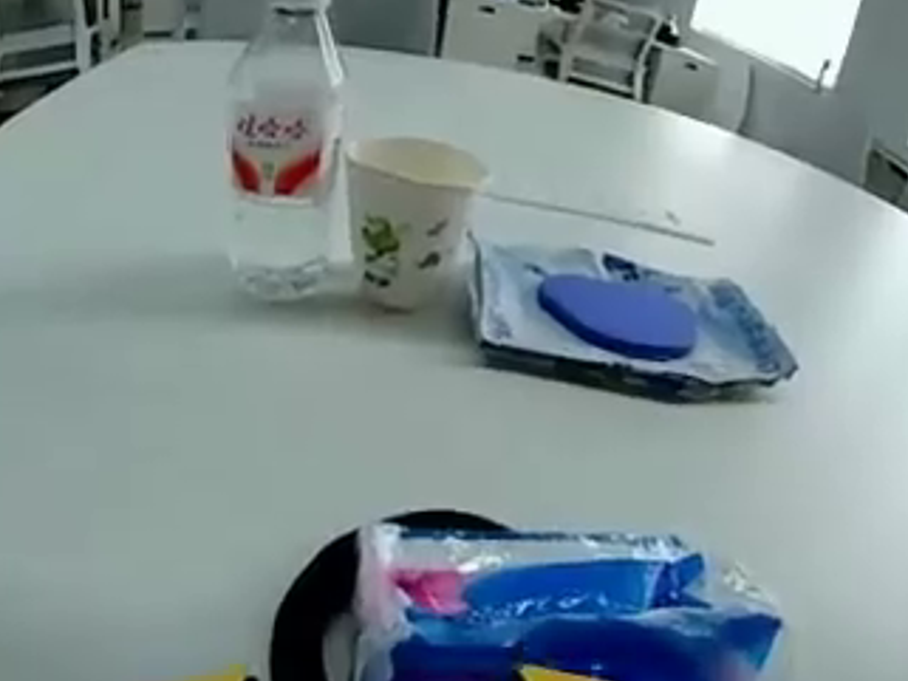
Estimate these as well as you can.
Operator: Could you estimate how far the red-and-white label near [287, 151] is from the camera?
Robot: The red-and-white label near [287, 151] sits about 254 mm away.
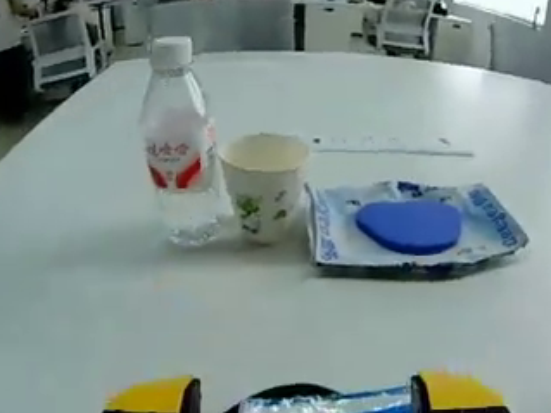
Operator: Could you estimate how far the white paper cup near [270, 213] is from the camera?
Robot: The white paper cup near [270, 213] sits about 294 mm away.
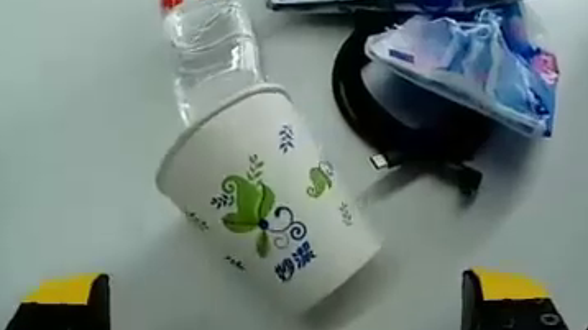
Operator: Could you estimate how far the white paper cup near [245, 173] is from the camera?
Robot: The white paper cup near [245, 173] sits about 119 mm away.
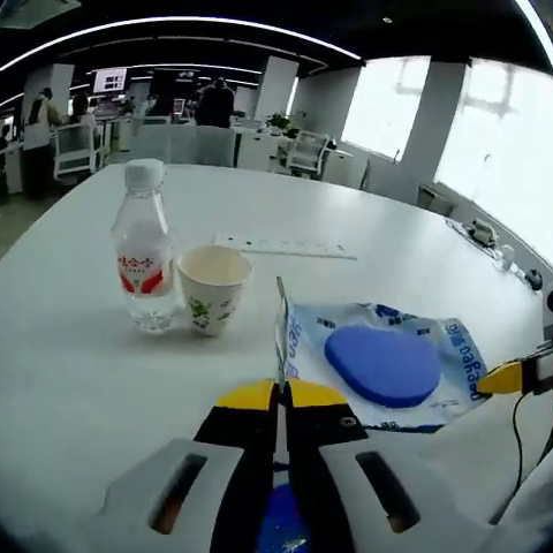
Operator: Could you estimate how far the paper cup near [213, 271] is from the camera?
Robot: The paper cup near [213, 271] sits about 261 mm away.
